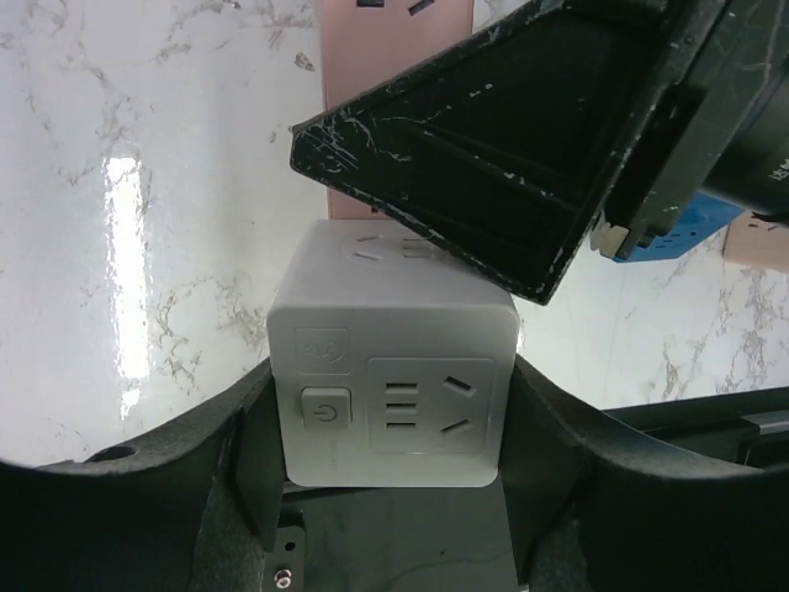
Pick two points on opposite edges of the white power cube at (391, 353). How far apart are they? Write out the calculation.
Physical size ≈ 5.7 cm
Edges: (270, 353), (514, 353)
Size in pixels = 514 - 270 = 244 px
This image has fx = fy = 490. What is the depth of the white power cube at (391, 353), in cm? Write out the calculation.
Depth = focal length · physical size / size in pixels = 490 · 5.7 / 244 = 11.4 cm
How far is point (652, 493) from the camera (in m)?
0.050
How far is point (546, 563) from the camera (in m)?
0.088
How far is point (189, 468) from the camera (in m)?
0.067
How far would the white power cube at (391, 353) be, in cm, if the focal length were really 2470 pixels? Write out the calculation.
Depth = focal length · physical size / size in pixels = 2470 · 5.7 / 244 = 57.7 cm
